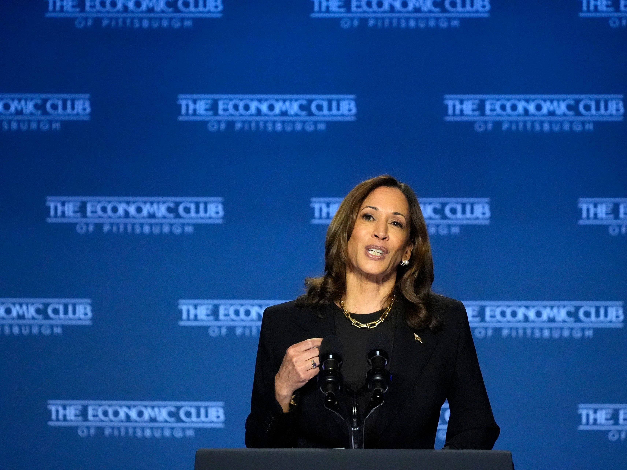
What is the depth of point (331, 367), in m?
9.12
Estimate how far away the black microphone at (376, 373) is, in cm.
911.7
